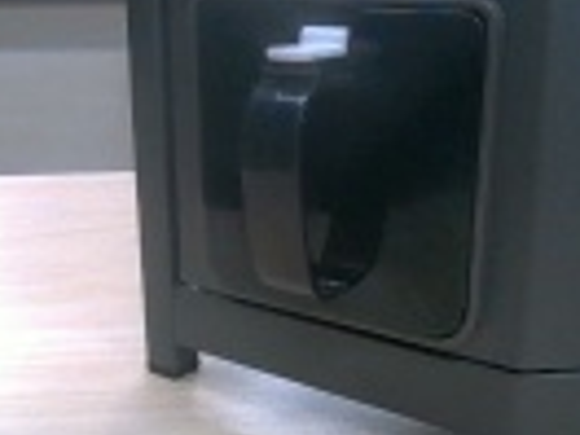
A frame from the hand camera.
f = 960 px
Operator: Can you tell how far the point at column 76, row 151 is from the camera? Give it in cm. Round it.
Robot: About 161 centimetres
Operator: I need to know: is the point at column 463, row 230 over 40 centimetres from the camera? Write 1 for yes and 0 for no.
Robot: 0
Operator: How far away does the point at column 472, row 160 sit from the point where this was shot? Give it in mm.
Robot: About 218 millimetres
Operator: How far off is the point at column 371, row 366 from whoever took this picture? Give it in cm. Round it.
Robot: About 25 centimetres
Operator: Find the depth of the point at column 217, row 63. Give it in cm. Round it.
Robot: About 25 centimetres
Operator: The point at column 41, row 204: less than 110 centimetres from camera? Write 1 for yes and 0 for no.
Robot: 1
